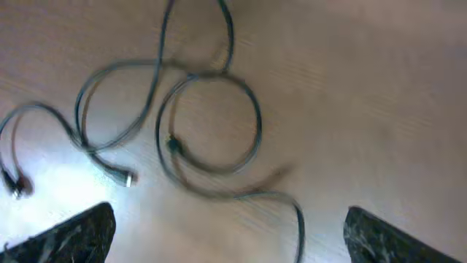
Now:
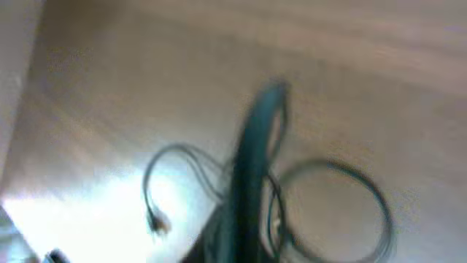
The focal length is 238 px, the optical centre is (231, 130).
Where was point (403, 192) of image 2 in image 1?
[271, 91]
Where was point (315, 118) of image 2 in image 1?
[200, 33]
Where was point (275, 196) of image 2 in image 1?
[165, 112]
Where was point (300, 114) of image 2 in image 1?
[187, 30]
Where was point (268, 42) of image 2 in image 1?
out of view
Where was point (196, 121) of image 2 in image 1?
[86, 46]
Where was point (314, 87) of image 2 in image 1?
[199, 3]
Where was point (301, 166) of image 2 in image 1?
[188, 79]
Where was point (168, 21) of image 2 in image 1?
out of view
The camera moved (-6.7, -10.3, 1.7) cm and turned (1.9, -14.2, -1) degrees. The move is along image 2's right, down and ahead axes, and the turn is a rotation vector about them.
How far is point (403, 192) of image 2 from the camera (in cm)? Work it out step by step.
In image 1: (271, 91)
Lens distortion: small
With the camera's turn undone = (271, 91) rotated by (-1.9, 14.2, 1) degrees = (336, 98)
Parallax in y = 98 - 192 = -94 px
Pixels from centre = 98 - 130 = -32 px
Depth = (focal length * move down - pixels from centre * move ahead) / parallax = (238 * (-10.3) - (-32) * 1.7) / (-94) = (-2451.4 - (-54.4)) / (-94) = -2397 / (-94) = 25.5 cm
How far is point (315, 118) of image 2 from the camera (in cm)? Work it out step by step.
In image 1: (200, 33)
Lens distortion: small
With the camera's turn undone = (200, 33) rotated by (-1.9, 14.2, 1) degrees = (261, 42)
Parallax in y = 42 - 118 = -76 px
Pixels from centre = 42 - 130 = -88 px
Depth = (focal length * move down - pixels from centre * move ahead) / parallax = (238 * (-10.3) - (-88) * 1.7) / (-76) = (-2451.4 - (-149.6)) / (-76) = -2301.8 / (-76) = 30.3 cm
